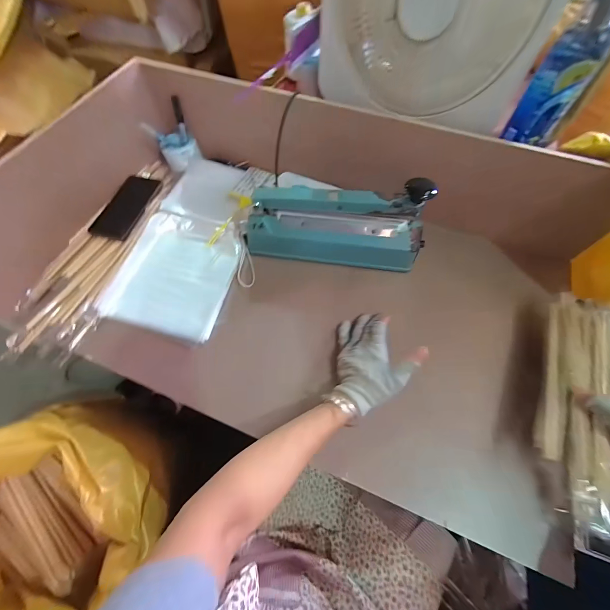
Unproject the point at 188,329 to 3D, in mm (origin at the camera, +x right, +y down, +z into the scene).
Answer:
(-195, 41, 474)

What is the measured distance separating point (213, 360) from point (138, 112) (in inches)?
20.56

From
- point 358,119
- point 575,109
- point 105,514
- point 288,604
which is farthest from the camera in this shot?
point 358,119

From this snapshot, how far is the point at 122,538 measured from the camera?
0.397m

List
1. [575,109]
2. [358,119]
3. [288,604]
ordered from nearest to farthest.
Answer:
1. [288,604]
2. [575,109]
3. [358,119]

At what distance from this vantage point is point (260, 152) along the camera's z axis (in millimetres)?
620

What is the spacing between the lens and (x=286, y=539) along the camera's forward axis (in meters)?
0.421

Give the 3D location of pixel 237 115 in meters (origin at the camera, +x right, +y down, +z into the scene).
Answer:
(-0.139, -0.388, 0.580)

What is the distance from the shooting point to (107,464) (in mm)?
454

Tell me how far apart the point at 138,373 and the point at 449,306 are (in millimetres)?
548

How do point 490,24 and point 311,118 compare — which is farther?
point 311,118

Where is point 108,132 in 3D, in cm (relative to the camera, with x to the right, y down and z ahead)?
(-38.6, -33.8, 55.7)

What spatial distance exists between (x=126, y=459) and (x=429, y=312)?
0.603 m

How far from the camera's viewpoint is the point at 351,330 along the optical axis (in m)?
0.463

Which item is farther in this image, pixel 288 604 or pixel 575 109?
pixel 575 109

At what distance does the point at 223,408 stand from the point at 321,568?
25.9 centimetres

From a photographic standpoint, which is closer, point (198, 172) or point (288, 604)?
point (288, 604)

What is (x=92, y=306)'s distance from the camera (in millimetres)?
482

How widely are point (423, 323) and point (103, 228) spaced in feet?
2.143

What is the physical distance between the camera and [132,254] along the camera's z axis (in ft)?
1.721

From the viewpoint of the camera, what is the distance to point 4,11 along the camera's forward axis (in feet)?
2.101

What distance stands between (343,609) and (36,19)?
66.04 inches

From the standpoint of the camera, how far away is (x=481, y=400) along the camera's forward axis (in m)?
0.479
